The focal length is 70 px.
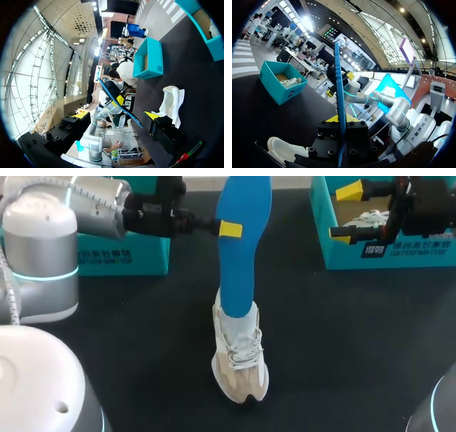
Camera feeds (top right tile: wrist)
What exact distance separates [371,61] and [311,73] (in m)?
5.502

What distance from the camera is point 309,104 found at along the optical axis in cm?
61.2

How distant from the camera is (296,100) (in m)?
0.513

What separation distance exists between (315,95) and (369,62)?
6328mm

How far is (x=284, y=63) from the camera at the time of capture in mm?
510

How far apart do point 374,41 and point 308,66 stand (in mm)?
4846

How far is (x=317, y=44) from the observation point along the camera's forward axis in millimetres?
5867

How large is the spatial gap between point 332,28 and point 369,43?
3.749 metres

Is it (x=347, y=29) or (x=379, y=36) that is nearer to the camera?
(x=379, y=36)

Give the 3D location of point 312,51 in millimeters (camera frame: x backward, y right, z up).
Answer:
(-5421, -2584, 2894)

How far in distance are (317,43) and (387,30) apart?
5934 millimetres

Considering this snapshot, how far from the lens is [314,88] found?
2.518m

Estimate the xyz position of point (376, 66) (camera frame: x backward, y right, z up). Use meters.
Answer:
(-6.159, 3.008, 1.818)

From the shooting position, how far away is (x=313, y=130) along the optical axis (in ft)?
1.285

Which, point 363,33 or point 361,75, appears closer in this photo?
point 363,33

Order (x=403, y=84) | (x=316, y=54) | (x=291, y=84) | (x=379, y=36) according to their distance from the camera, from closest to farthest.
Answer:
(x=291, y=84) < (x=403, y=84) < (x=379, y=36) < (x=316, y=54)

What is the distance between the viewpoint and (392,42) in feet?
11.401

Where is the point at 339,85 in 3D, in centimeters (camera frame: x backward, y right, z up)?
(-7.7, -0.3, 0.0)

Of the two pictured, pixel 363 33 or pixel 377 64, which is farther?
pixel 377 64

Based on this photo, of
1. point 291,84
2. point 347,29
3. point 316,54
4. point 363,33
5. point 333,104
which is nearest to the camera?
point 291,84

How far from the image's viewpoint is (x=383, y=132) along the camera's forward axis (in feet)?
4.908

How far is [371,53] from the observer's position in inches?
216.95

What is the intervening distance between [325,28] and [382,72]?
614.8 cm
